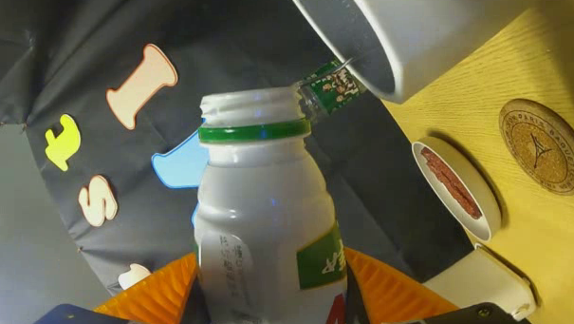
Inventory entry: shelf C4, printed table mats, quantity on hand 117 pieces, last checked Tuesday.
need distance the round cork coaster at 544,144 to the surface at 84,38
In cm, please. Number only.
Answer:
113.6
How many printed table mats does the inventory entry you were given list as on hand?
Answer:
117 pieces
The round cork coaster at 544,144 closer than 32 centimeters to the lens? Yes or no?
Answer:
Yes.
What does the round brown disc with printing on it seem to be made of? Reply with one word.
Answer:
Cork
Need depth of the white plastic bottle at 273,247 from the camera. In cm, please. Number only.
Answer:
9.3
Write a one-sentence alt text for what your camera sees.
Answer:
An open white bottle stands out between orange gripper fingers, with colourful cutout shapes on a black sheet and a wooden surface behind it.
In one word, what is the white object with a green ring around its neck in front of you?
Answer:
Bottle
